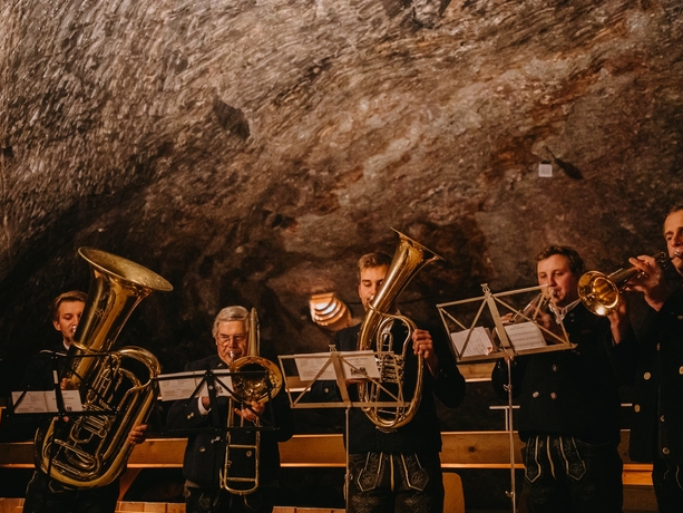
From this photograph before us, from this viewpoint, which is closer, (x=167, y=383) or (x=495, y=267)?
(x=167, y=383)

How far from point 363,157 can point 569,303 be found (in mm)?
3238

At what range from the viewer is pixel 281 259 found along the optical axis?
783 cm

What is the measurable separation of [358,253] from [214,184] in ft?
5.51

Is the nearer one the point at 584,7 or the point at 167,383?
the point at 167,383

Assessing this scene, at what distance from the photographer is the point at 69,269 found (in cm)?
693

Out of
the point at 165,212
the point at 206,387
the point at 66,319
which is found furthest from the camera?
the point at 165,212

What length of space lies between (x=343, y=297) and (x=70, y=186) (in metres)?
3.09

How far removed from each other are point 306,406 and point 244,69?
9.61 ft

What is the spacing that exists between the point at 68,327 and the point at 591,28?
4.41m

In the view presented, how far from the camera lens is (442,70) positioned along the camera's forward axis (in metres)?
5.98

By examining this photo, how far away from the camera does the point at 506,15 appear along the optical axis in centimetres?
533

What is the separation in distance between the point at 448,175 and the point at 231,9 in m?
2.65

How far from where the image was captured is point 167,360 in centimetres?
828

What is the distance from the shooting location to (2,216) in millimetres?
5761

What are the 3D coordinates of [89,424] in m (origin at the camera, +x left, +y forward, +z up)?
(1.63, 4.68, -1.08)

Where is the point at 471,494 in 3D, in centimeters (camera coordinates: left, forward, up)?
(-139, 771, -254)

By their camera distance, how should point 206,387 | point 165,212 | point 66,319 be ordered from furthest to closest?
point 165,212
point 66,319
point 206,387

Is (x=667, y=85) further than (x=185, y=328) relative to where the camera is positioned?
No

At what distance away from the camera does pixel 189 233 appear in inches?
296

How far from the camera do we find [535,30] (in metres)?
5.48

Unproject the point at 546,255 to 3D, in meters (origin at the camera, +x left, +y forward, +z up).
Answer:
(-1.17, 4.13, 0.00)

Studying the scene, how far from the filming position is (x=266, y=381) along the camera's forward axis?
13.0ft
